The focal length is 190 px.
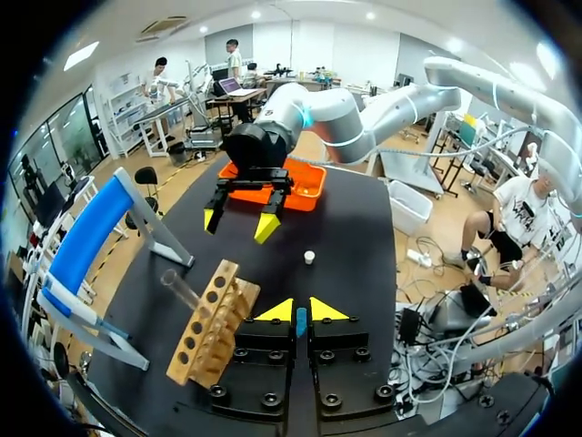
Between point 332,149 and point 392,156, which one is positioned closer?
point 332,149

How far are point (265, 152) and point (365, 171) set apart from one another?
208.8 cm

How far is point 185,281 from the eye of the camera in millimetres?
383

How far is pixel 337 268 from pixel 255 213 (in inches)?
10.59

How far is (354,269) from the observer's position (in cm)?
42.6

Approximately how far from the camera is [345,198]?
588 mm

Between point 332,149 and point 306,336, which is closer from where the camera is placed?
point 306,336

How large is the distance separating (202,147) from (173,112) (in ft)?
8.731

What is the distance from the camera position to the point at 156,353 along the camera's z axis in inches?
10.21

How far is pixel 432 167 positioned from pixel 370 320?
9.695 ft

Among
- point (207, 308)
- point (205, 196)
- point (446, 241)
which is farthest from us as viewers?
point (446, 241)

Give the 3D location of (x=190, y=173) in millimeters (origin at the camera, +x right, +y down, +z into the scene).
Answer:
(-1344, -668, 2026)

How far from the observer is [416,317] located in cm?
91.1

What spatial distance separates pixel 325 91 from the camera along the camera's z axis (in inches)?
12.65

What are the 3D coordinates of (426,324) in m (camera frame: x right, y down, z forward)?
(0.733, 0.563, 0.848)

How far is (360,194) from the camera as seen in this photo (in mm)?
604

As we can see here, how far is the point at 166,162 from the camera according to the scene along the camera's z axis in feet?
7.390

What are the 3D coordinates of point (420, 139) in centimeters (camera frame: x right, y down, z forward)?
(255.0, -187.2, 320.9)

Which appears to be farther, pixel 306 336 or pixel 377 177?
pixel 377 177

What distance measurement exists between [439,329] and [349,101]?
1146 millimetres

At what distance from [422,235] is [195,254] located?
175.3 centimetres

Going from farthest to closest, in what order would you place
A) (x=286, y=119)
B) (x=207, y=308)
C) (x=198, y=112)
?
1. (x=198, y=112)
2. (x=286, y=119)
3. (x=207, y=308)

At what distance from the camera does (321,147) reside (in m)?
2.452
